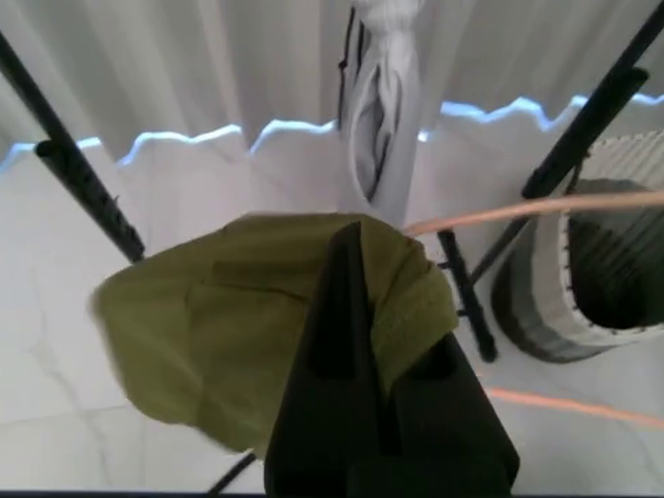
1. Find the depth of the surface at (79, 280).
Around 124 cm
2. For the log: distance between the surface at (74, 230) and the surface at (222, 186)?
Around 46 cm
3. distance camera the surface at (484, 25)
Around 123 cm
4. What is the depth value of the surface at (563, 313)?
Around 82 cm
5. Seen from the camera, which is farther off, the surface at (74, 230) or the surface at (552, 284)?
The surface at (74, 230)
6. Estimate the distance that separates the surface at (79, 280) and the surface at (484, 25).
Around 133 cm
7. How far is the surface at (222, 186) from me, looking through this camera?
Around 141 cm
